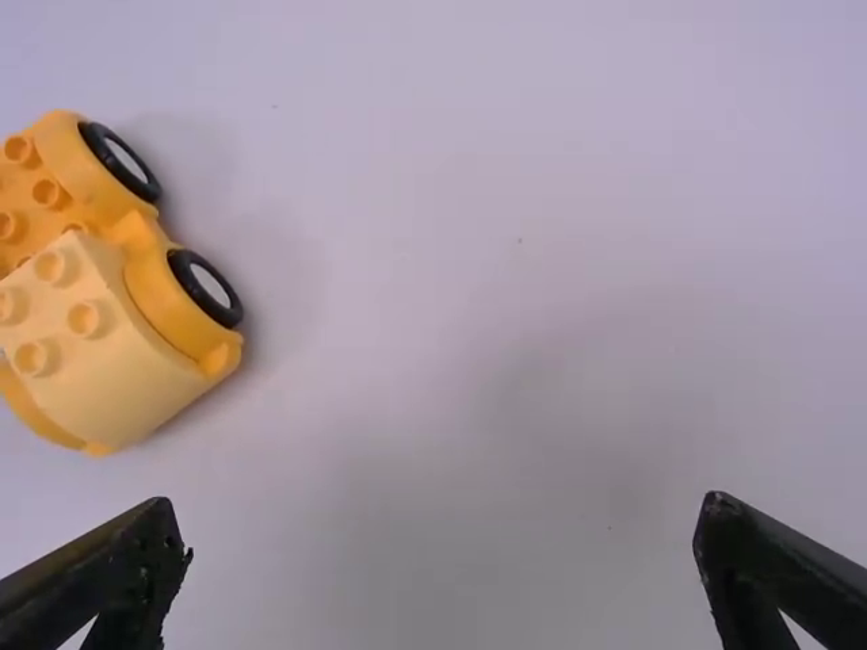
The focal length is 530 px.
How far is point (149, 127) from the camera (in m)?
0.174
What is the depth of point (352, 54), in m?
0.171
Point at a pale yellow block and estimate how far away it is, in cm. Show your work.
Pixel: (91, 362)
Endpoints: (43, 412), (133, 304)
Apparent span = sqrt((133 - 43)^2 + (412 - 304)^2) = 141 px
Actual span: about 3.4 cm
Depth = focal length * actual span / apparent span = 530 * 3.4 / 141 = 12.8 cm
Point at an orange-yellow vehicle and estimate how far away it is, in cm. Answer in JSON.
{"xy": [118, 318], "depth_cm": 13.0}
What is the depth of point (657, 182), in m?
0.161
